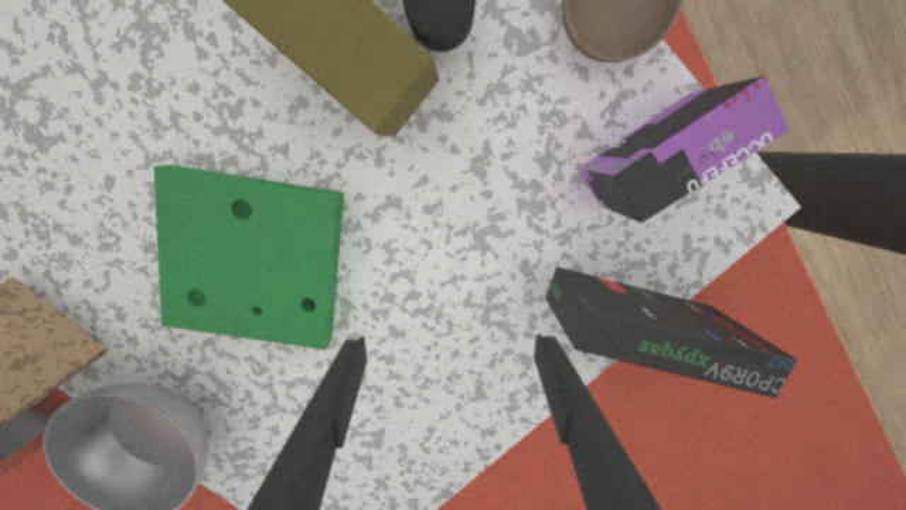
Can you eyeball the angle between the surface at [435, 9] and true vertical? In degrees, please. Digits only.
90
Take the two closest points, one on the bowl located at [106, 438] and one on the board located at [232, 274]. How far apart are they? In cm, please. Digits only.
3.8
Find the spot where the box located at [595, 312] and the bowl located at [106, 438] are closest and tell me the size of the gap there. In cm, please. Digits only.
22.1
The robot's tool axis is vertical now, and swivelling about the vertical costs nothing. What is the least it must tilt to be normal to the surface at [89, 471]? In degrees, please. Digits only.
69
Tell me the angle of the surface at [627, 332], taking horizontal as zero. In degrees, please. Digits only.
0
